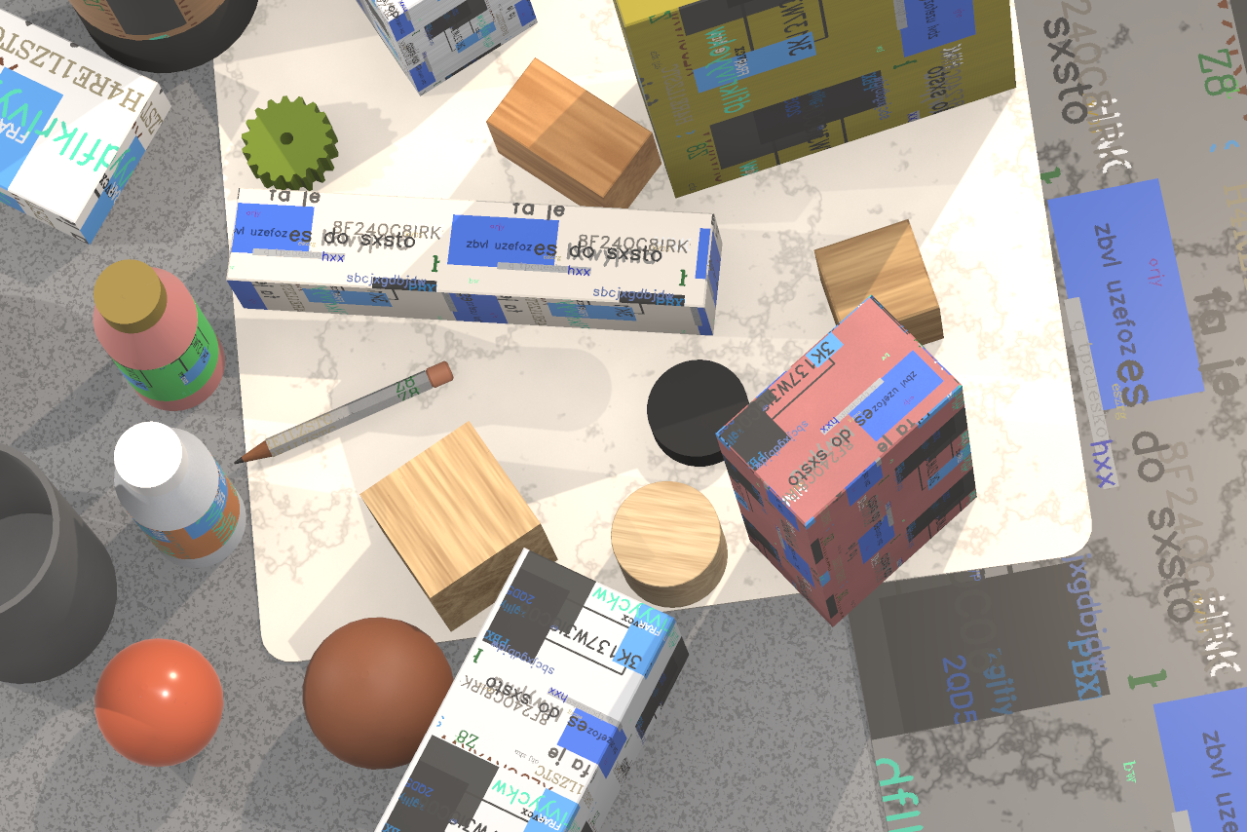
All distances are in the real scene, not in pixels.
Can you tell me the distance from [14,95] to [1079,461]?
1.709ft

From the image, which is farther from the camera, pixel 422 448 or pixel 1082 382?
pixel 1082 382

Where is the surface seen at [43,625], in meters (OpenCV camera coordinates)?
(-0.253, 0.092, 1.851)

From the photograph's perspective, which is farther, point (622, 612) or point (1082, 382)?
point (1082, 382)

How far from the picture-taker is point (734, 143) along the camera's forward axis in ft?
6.25

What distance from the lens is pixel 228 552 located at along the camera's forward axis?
191.8cm

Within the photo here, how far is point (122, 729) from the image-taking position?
1.85 meters

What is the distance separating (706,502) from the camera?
186.3 cm

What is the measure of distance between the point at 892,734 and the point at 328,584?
0.75m

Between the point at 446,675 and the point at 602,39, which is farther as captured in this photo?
the point at 602,39

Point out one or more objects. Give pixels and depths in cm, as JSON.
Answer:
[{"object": "box", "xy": [850, 460], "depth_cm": 173.0}, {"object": "gear", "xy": [289, 144], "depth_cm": 195.9}]

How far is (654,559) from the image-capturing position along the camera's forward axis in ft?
6.10

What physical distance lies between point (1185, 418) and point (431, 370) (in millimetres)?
828

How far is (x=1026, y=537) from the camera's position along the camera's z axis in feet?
6.16

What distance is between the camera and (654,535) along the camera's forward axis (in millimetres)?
1862

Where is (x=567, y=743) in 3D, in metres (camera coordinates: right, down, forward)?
(-0.024, 0.140, 1.807)

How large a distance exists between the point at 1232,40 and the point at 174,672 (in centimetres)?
109.0

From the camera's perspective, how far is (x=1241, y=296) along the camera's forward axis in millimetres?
2649
